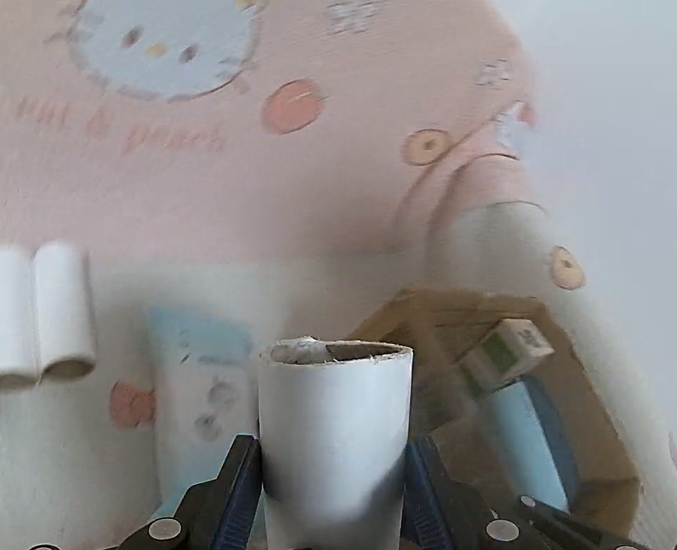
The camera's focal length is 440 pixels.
Of the pink cartoon-cat cloth at (180,78) and the white cardboard tube at (334,473), the one in front from the camera's view is the white cardboard tube.
Of the surface at (204,513) and the surface at (35,122), the one in front from the camera's view is the surface at (204,513).
Of the surface at (115,471) and the surface at (635,514), the one in front from the camera's view is the surface at (115,471).
Of the surface at (173,264) and the surface at (322,204), the one in front from the camera's view is the surface at (173,264).
The surface at (560,39) is at a depth of 56.6 cm.
